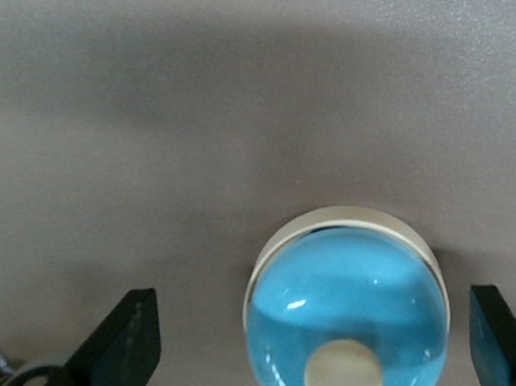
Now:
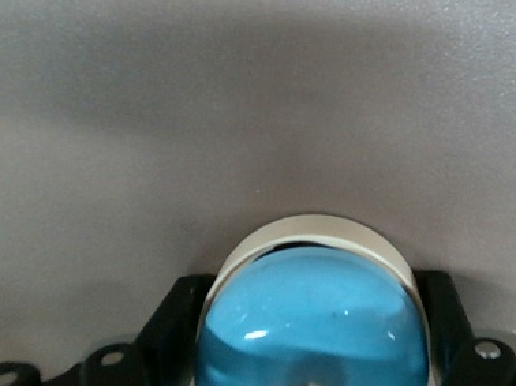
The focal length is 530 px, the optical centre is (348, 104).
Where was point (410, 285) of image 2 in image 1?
[429, 260]
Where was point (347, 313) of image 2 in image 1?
[377, 283]
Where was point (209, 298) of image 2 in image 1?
[255, 274]
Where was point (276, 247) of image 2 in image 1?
[313, 231]
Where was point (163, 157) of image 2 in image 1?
[214, 154]
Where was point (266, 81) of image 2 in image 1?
[304, 85]
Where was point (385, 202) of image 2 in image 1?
[410, 188]
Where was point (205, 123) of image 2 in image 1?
[251, 123]
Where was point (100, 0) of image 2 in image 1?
[157, 19]
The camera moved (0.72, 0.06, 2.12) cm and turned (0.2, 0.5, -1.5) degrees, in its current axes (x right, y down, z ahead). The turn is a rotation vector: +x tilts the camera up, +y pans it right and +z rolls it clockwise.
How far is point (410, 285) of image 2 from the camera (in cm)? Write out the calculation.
In image 1: (429, 260)
Lens distortion: small
With the camera's turn undone = (429, 260) rotated by (-0.2, -0.5, 1.5) degrees = (420, 264)
Parallax in y = 264 − 285 = -21 px
Pixels from centre = 264 − 104 = 160 px
Depth = (focal length × move down − pixels from centre × move ahead) ÷ parallax = (530 × 0.06 − 160 × 2.12) ÷ (-21) = (31.8 − 339.2) ÷ (-21) = -307.4 ÷ (-21) = 14.6 cm
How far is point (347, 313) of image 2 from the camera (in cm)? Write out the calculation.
In image 1: (377, 283)
Lens distortion: small
With the camera's turn undone = (377, 283) rotated by (-0.2, -0.5, 1.5) degrees = (368, 286)
Parallax in y = 286 − 313 = -27 px
Pixels from centre = 286 − 104 = 182 px
Depth = (focal length × move down − pixels from centre × move ahead) ÷ parallax = (530 × 0.06 − 182 × 2.12) ÷ (-27) = (31.8 − 385.84) ÷ (-27) = -354.04 ÷ (-27) = 13.1 cm
